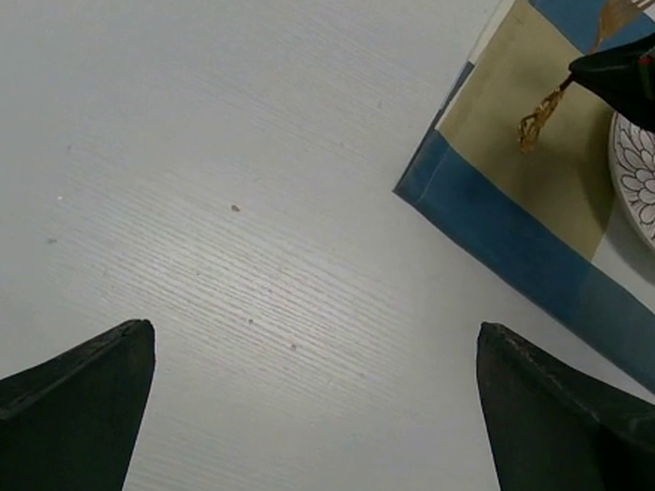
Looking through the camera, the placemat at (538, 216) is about 0.500 m away.
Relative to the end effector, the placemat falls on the right.
